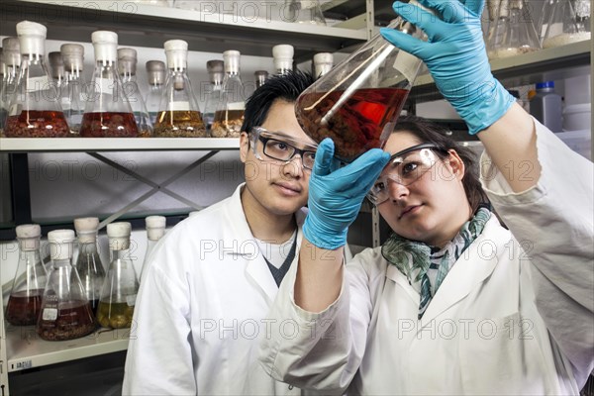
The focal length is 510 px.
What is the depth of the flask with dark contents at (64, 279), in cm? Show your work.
Edges: (49, 231), (76, 339)
Real size ≈ 28.8 cm
Apparent size = √((76 - 49)² + (339 - 231)²) = 111 px
Depth = focal length · real size / apparent size = 510 · 28.8 / 111 = 132.3 cm
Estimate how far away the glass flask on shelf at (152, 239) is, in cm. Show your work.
Edges: (146, 217), (140, 277)
Real size ≈ 17.3 cm
Apparent size = √((146 - 140)² + (277 - 217)²) = 60 px
Depth = focal length · real size / apparent size = 510 · 17.3 / 60 = 147.1 cm
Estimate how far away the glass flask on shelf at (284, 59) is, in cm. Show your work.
Edges: (283, 44), (283, 74)
Real size ≈ 9.0 cm
Apparent size = 74 - 44 = 30 px
Depth = focal length · real size / apparent size = 510 · 9.0 / 30 = 153.0 cm
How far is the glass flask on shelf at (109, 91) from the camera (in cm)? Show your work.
Edges: (109, 31), (109, 137)
Real size ≈ 27.3 cm
Apparent size = 137 - 31 = 106 px
Depth = focal length · real size / apparent size = 510 · 27.3 / 106 = 131.3 cm
